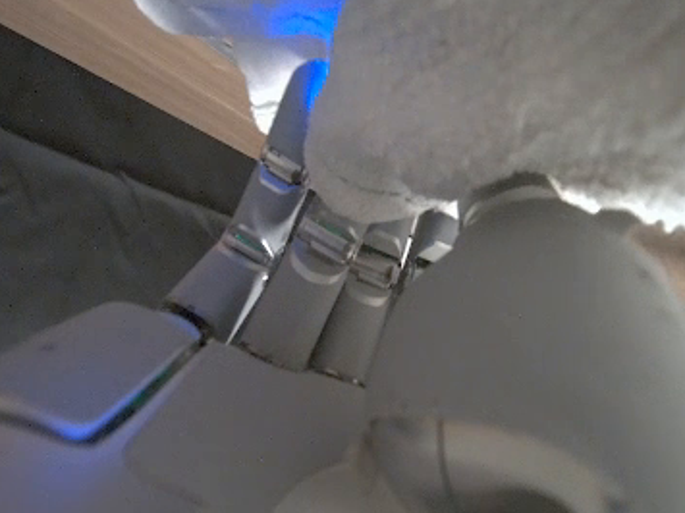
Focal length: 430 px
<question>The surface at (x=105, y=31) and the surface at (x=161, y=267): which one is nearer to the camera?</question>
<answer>the surface at (x=105, y=31)</answer>
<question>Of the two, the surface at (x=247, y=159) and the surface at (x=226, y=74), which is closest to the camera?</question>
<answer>the surface at (x=226, y=74)</answer>
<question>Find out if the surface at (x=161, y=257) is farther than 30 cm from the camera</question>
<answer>yes</answer>
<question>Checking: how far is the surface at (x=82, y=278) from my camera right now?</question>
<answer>41.5 cm</answer>
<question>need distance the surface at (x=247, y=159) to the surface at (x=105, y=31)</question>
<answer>24.4 cm</answer>
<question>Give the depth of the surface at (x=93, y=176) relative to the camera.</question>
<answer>40.4 cm</answer>
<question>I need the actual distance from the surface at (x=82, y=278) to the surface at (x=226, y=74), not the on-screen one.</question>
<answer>27.6 cm</answer>
